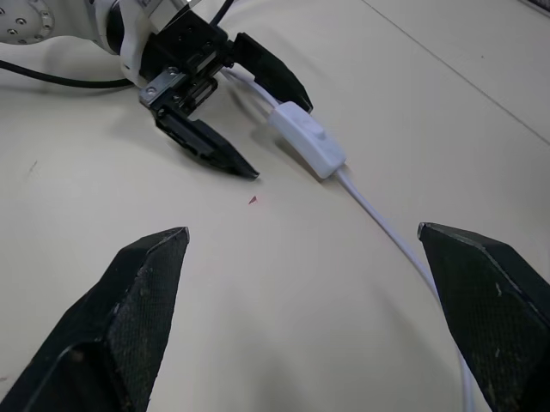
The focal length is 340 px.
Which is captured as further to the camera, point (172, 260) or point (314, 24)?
point (314, 24)

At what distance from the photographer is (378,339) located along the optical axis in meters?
0.181

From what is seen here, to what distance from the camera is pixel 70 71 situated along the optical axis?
27.2cm

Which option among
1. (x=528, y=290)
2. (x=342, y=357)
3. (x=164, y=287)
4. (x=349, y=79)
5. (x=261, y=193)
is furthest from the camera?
(x=349, y=79)

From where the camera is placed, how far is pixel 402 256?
21.1 centimetres

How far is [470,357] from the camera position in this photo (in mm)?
76

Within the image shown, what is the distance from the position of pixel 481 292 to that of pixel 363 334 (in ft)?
0.396

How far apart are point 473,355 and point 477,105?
281 mm

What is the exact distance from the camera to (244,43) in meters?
0.241

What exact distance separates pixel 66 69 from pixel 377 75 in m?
0.264

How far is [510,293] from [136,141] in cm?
23.8

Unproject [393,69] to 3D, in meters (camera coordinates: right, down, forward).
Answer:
(0.112, -0.125, 0.309)

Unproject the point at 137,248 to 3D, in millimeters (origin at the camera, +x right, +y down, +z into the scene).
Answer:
(-31, 10, 78)

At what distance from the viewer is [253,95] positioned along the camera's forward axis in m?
0.278

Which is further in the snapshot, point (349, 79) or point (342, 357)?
point (349, 79)

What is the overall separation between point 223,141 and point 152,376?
167 millimetres

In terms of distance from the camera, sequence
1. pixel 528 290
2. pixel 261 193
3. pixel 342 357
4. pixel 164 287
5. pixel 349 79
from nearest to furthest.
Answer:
1. pixel 528 290
2. pixel 164 287
3. pixel 342 357
4. pixel 261 193
5. pixel 349 79

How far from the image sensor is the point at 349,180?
23.7 centimetres

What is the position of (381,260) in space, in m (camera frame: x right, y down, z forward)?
(0.069, 0.034, 0.209)

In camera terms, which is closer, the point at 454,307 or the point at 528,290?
the point at 528,290

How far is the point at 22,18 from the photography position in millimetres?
213

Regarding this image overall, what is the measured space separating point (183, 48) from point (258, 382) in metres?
0.199

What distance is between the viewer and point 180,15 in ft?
0.708
